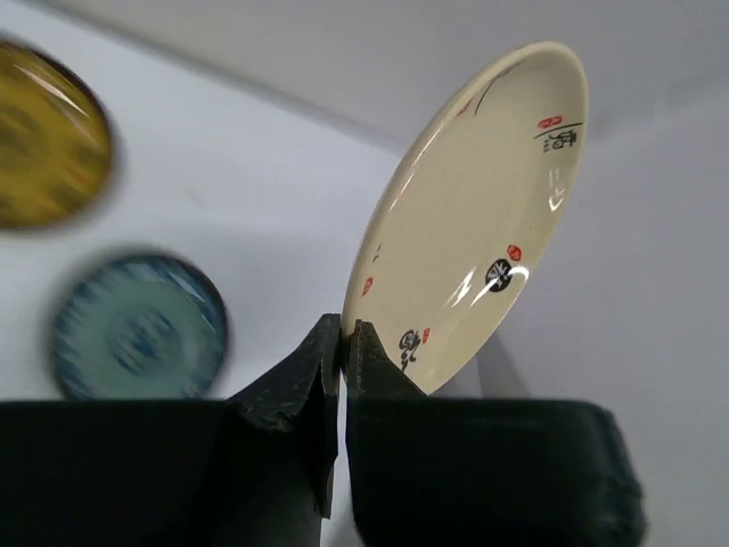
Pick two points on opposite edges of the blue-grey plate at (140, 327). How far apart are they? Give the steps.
Real size ≈ 14.4 cm
Edges: (52, 326), (227, 326)
Size in pixels = 227 - 52 = 175 px
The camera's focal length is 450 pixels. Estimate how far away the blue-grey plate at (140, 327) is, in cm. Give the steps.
Depth = focal length · real size / size in pixels = 450 · 14.4 / 175 = 37.0 cm
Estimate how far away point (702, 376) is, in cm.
61.9
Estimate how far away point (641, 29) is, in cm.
52.8
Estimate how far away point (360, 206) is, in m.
0.633
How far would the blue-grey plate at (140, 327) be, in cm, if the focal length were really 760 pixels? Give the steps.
Depth = focal length · real size / size in pixels = 760 · 14.4 / 175 = 62.5 cm
